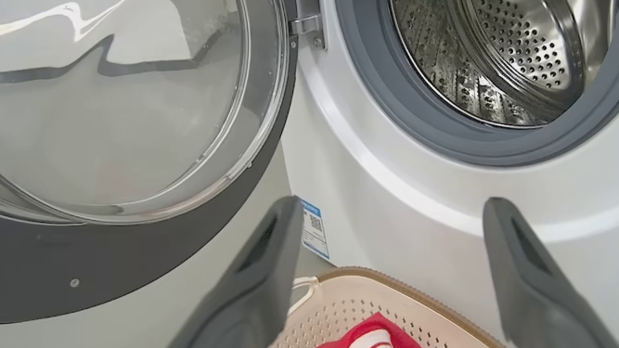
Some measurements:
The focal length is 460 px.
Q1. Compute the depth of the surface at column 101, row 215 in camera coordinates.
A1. Around 15.7 in.

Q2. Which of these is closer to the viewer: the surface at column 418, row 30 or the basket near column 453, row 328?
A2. The basket near column 453, row 328.

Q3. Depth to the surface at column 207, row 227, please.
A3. Around 19.0 in.

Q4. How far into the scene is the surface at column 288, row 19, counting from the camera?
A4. Around 19.4 in.

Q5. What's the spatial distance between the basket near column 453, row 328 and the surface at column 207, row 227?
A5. Around 11.1 in.

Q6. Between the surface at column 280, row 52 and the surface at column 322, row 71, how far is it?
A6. Around 3.1 in.

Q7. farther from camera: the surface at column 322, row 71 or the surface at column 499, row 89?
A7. The surface at column 499, row 89.

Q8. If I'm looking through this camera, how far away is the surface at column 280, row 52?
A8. Around 19.5 in.

